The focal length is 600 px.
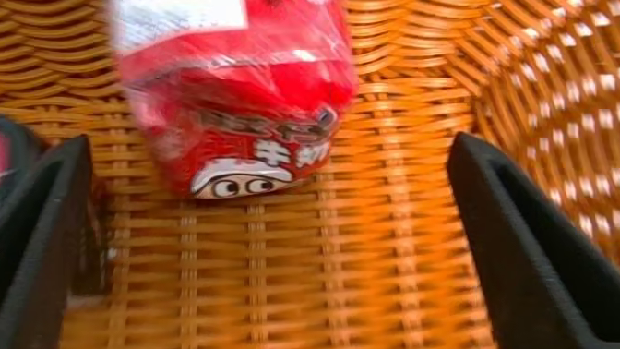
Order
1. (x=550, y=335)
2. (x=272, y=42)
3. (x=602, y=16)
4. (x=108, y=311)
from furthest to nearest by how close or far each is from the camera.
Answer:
(x=108, y=311) > (x=602, y=16) > (x=272, y=42) > (x=550, y=335)

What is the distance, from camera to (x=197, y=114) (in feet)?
0.484

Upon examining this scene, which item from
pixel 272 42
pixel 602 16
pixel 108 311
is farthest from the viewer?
pixel 108 311

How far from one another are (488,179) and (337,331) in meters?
0.102

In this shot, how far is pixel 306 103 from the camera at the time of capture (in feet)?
0.474

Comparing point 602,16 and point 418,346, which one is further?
point 418,346

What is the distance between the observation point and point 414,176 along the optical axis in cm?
20.8

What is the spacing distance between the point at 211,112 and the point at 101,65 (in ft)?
0.211

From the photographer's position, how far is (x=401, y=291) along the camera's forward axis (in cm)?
20.1

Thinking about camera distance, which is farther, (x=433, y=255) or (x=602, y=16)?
(x=433, y=255)

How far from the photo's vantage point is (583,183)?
0.579ft

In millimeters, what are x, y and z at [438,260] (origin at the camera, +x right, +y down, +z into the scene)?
(41, 28, 204)

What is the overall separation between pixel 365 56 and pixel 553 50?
55 millimetres

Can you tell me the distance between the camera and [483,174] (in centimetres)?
11.1

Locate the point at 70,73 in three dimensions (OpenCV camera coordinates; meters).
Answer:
(-0.080, -0.034, 0.191)

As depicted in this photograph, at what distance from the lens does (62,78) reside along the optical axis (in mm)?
193

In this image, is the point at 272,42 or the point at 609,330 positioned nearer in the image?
the point at 609,330

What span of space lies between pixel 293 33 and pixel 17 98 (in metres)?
0.114

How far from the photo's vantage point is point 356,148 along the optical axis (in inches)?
8.13

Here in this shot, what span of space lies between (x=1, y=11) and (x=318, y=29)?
9.4cm

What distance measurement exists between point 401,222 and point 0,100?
14.5 cm

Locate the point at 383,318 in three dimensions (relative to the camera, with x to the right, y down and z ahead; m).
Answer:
(0.023, 0.046, 0.199)

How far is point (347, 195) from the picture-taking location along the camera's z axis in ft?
0.671
